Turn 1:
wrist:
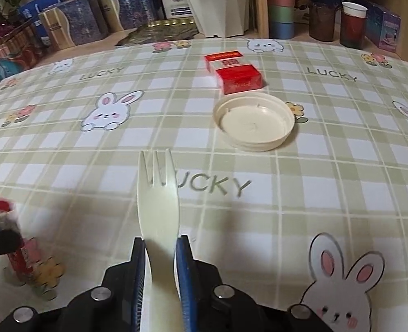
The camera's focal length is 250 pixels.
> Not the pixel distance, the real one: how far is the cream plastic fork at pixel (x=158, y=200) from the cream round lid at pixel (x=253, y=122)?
0.178 m
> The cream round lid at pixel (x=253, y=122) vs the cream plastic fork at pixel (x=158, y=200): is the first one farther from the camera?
Yes
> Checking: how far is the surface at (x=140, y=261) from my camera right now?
0.096 m
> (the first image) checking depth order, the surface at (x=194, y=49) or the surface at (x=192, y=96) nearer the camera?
The surface at (x=192, y=96)
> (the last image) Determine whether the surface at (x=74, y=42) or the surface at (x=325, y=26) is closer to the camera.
The surface at (x=325, y=26)
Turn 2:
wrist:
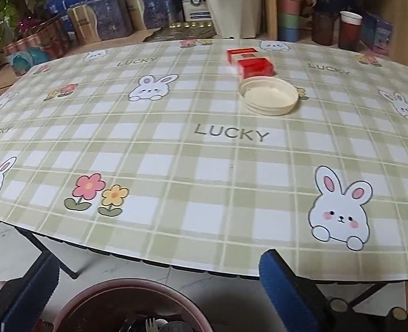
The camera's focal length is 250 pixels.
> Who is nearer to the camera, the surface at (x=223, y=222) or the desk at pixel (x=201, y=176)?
The surface at (x=223, y=222)
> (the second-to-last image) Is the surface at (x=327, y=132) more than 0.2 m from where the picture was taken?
Yes
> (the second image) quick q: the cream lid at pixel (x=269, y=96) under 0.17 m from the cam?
No
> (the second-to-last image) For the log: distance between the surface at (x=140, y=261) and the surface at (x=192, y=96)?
0.271 m
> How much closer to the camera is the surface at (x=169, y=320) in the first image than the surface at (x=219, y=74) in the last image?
0.319 m
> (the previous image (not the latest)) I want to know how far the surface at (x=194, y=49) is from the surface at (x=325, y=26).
0.350 m
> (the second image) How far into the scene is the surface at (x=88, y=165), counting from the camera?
0.296 m
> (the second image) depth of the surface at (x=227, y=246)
0.212 m
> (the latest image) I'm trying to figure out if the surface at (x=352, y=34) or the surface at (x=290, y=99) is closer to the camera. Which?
The surface at (x=290, y=99)
